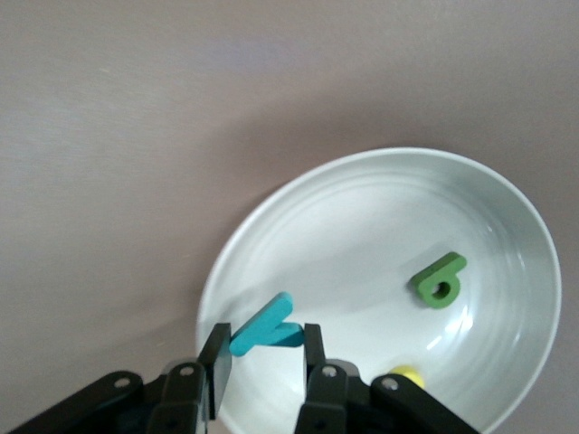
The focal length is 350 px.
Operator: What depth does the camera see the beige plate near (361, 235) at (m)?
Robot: 0.196
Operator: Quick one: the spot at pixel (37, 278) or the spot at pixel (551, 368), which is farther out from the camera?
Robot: spot at pixel (551, 368)
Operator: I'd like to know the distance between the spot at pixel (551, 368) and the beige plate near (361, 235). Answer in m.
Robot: 0.176
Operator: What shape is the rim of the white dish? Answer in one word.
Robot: Round
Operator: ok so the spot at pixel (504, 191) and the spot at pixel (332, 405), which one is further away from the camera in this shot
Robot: spot at pixel (504, 191)
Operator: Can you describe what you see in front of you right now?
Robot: My black gripper reaches in from the bottom of the view, with a blue piece shaped like a letter between its fingers, above a round white dish. A green piece lies in the dish, and part of something yellow shows behind my right finger. The dish rests on a plain greyish-beige surface.
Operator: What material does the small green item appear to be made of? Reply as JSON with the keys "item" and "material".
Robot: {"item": "small green item", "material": "plastic or foam"}
